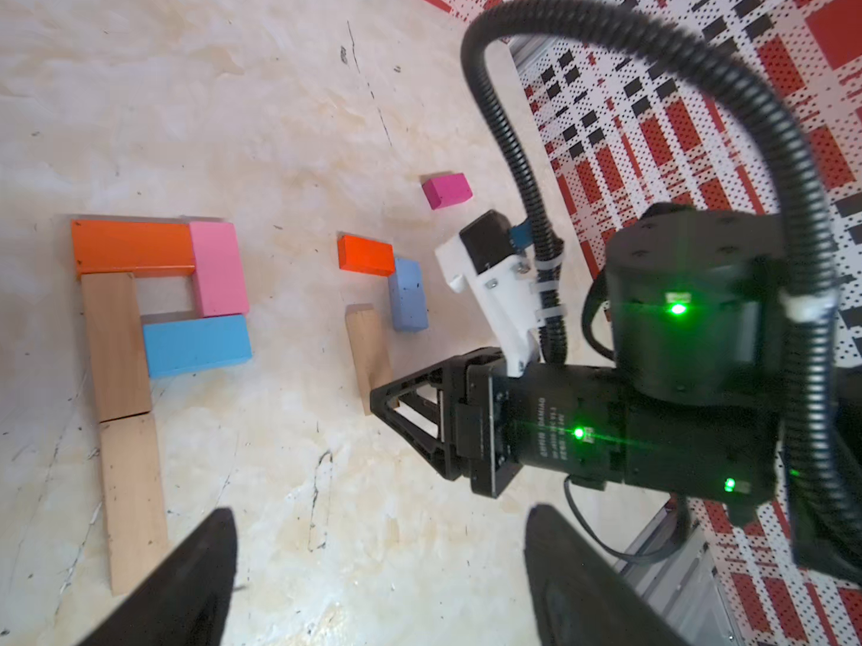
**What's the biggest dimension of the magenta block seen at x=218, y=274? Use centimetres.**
6.0cm.

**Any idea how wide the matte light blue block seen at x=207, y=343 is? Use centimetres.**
2.9cm.

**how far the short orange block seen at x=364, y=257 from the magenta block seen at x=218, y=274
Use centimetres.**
12.2cm.

